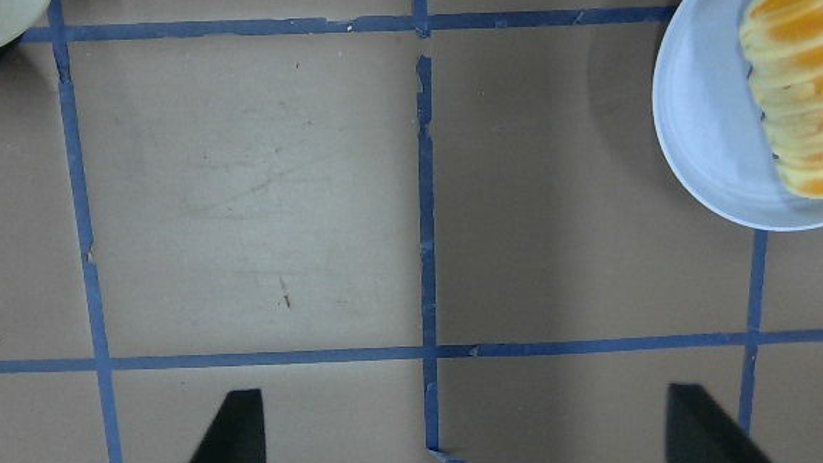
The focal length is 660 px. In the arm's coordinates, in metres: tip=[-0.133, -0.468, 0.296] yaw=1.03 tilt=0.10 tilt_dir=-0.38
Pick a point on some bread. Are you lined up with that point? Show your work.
Bread: at (799, 31)
Spot straight below the gripper: (419, 158)
Offset right in the image ≈ 0.231 m
Offset up in the image ≈ 0.085 m
Image right, in the arm's axes = (cos(yaw), sin(yaw)) = (cos(1.03), sin(1.03)) = (0.515, 0.857)
Image up, in the arm's axes = (-sin(yaw), cos(yaw)) = (-0.857, 0.515)
Move = offset right × image right + offset up × image up = 0.231 × (0.515, 0.857) + 0.085 × (-0.857, 0.515) = (0.046, 0.242) m
New position = tip + move = (-0.133, -0.468) + (0.046, 0.242) = (-0.087, -0.226) m
Length of the move = √(0.046² + 0.242²) = 0.246 m
Lined up (within 0.02 m)? 0.246 ≥ 0.02, so no
